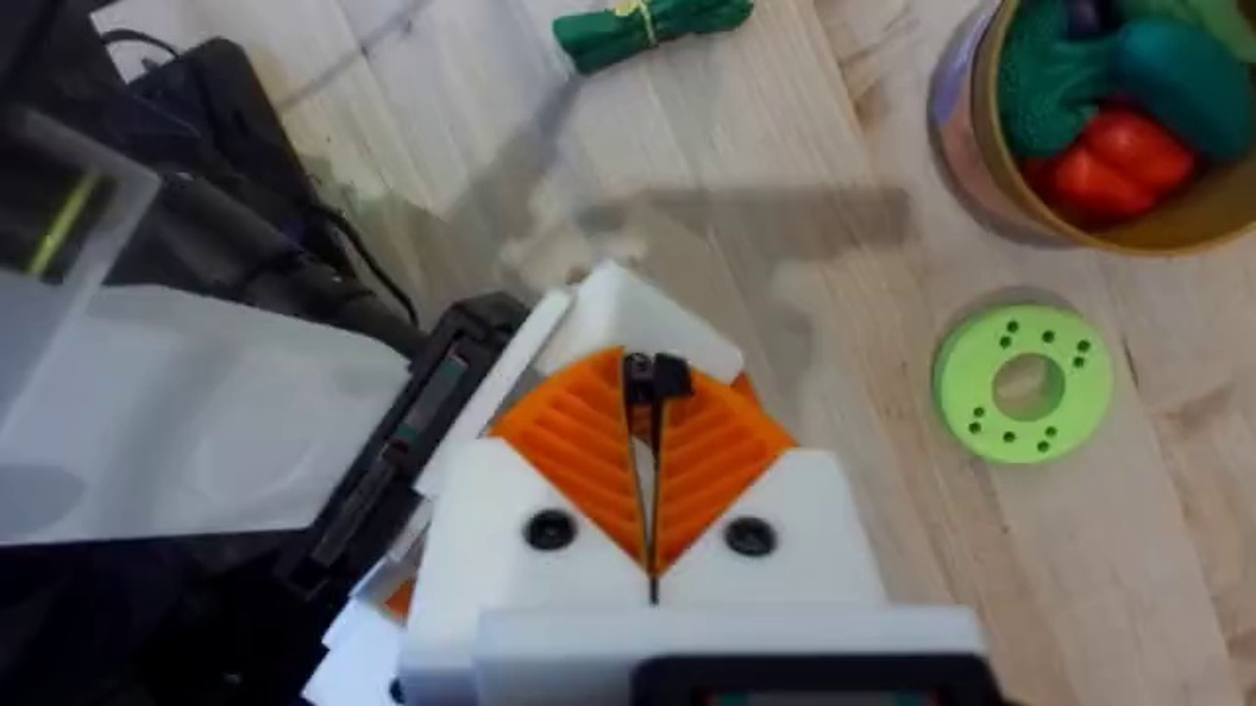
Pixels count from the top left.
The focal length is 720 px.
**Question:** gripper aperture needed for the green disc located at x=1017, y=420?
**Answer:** I'd estimate 3.6 in.

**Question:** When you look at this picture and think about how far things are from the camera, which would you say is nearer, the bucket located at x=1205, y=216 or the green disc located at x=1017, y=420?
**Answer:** The bucket is nearer the lens.

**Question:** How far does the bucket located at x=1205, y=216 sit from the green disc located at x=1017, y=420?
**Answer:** Somewhere around 5.1 in.

